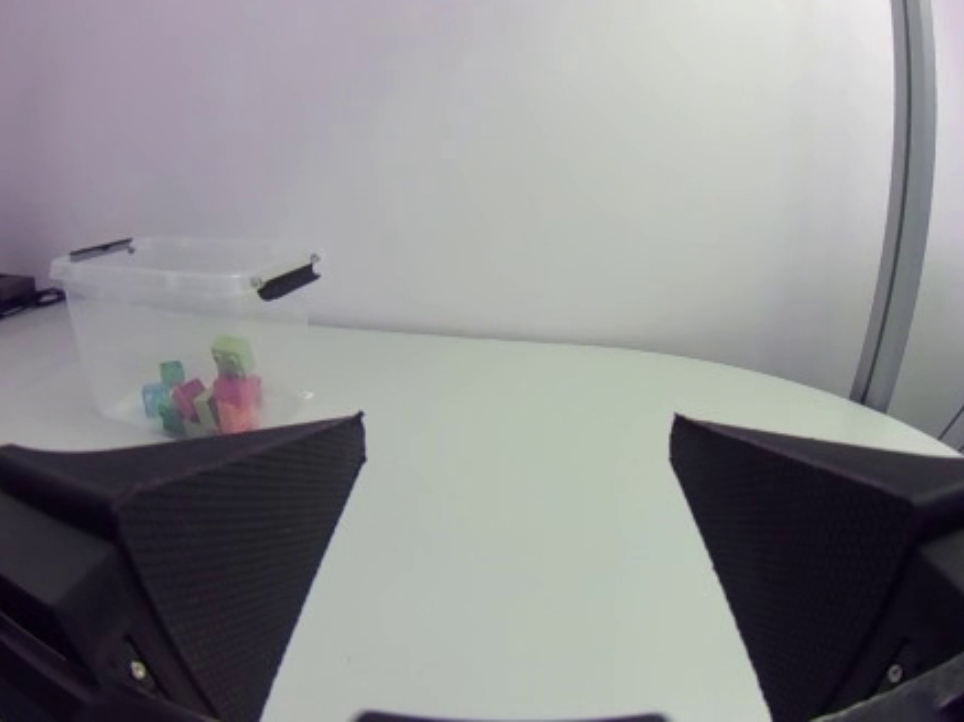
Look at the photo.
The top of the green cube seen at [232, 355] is 4.6 inches above the table.
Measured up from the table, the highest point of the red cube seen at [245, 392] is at 2.9 inches.
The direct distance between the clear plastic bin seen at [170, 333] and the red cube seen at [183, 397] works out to 2.6 inches.
